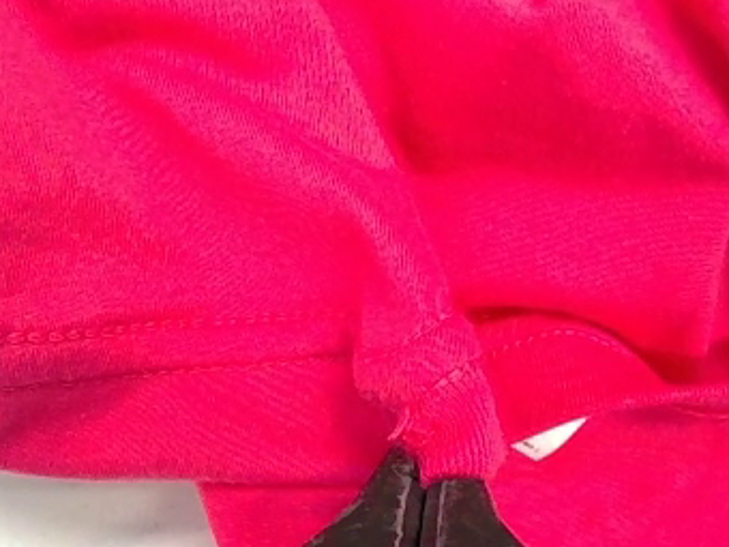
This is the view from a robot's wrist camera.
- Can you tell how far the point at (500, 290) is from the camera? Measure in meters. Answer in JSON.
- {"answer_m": 0.166}
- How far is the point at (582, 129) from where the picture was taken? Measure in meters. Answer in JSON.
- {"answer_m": 0.149}
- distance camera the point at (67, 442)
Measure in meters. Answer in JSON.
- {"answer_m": 0.154}
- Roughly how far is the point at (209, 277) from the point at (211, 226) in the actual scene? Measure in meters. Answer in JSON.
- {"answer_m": 0.009}
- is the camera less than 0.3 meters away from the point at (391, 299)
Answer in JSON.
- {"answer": true}
